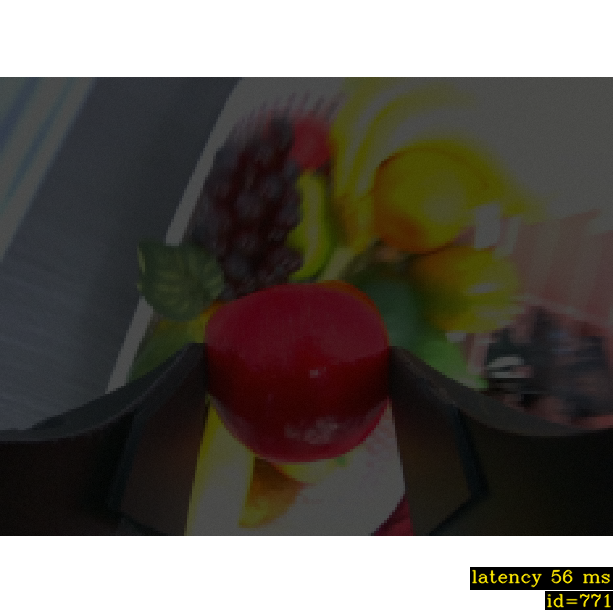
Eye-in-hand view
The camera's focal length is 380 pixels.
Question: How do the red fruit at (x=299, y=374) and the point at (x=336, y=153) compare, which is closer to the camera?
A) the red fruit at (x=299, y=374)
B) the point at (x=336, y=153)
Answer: A) the red fruit at (x=299, y=374)

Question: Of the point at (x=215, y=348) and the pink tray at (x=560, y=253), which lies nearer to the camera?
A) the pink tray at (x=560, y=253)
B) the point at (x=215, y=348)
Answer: B) the point at (x=215, y=348)

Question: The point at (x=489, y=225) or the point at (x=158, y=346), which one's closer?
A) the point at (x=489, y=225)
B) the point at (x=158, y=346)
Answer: B) the point at (x=158, y=346)

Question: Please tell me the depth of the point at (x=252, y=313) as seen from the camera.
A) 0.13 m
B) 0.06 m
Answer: A) 0.13 m

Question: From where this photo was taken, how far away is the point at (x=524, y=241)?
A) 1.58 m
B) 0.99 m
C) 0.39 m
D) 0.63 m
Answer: C) 0.39 m

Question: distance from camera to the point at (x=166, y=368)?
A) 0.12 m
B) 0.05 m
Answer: A) 0.12 m

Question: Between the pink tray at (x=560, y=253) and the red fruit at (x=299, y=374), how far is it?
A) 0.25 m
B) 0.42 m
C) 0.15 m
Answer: B) 0.42 m

